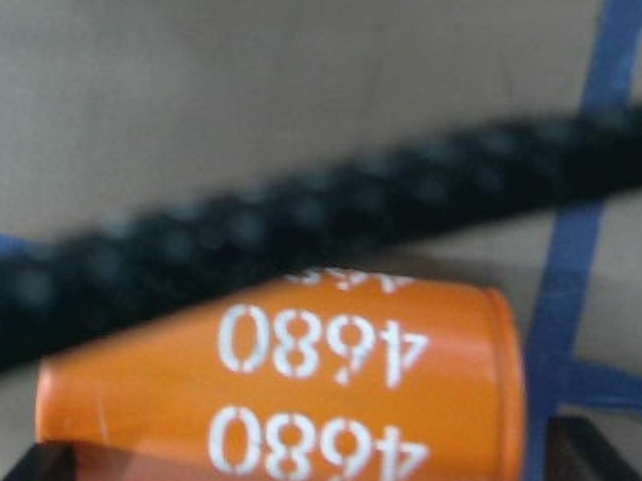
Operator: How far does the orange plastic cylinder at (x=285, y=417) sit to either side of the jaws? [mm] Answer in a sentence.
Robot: The lateral offset of the orange plastic cylinder at (x=285, y=417) from the gripper fingertips is 4 mm to the left.
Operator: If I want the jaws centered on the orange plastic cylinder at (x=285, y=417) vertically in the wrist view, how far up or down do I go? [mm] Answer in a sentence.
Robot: In end-effector coordinates, the vertical delta from the gripper's pointing axis to the orange plastic cylinder at (x=285, y=417) is 16 mm up.
